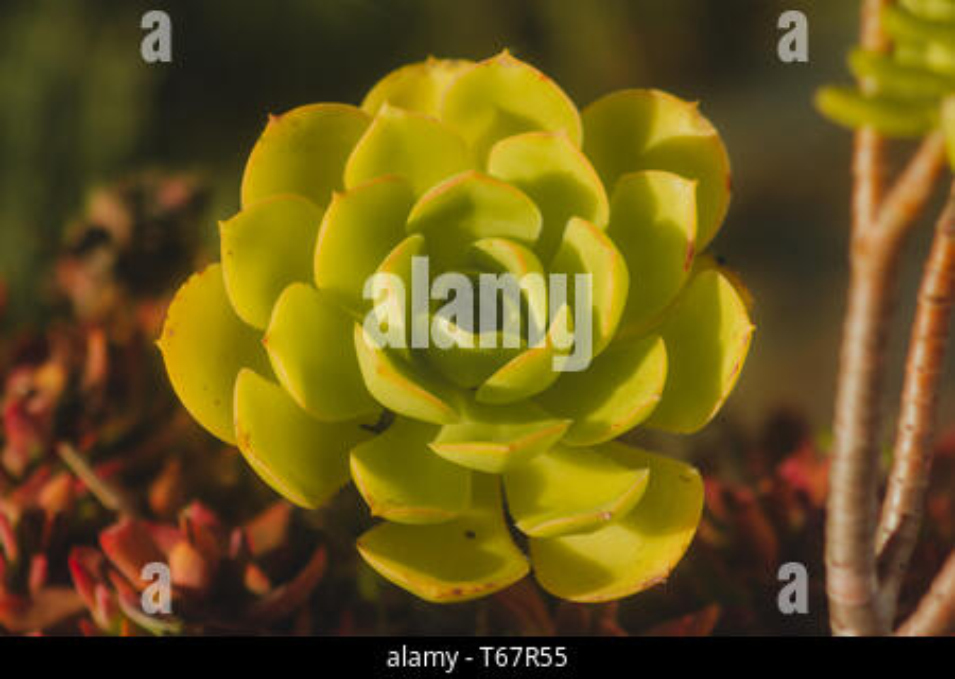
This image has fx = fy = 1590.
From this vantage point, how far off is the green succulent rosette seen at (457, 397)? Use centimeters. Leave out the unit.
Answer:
33.6
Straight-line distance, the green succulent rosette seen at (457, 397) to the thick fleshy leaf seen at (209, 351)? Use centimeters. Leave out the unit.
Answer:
5.3
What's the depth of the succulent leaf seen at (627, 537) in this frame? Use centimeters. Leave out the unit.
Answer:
32.5
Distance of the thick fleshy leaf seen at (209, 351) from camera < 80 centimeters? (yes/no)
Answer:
Yes
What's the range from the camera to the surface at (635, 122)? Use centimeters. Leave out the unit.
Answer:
34.2
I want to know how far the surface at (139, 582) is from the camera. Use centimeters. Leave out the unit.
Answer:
35.0
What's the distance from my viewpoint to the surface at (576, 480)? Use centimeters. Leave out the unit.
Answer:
32.9
